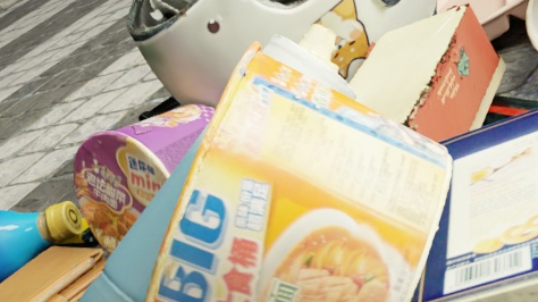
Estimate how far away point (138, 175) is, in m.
0.73
